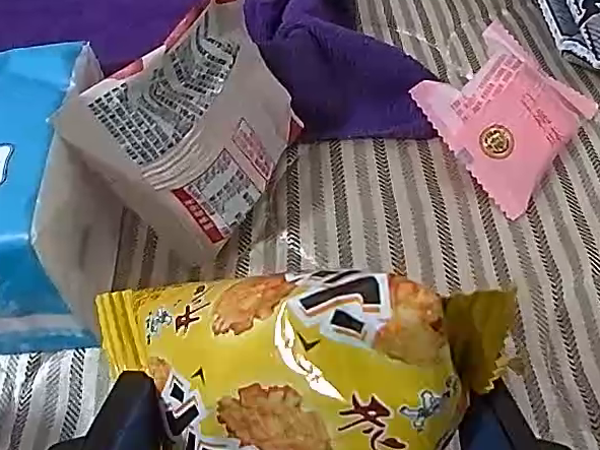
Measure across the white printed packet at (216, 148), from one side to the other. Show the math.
Real size ~ 5.4 cm
Edge pixels: (145, 56), (257, 201)
Size in pixels = sqrt((257 - 145)**2 + (201 - 56)**2) = 183 px
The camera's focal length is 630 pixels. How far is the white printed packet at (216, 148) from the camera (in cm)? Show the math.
Distance from the camera = focal length * real size / size in pixels = 630 * 5.4 / 183 = 18.6 cm
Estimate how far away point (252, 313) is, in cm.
9.5
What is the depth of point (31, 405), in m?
0.162
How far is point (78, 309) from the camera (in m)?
0.158
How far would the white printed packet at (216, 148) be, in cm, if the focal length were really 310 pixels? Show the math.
Distance from the camera = focal length * real size / size in pixels = 310 * 5.4 / 183 = 9.1 cm
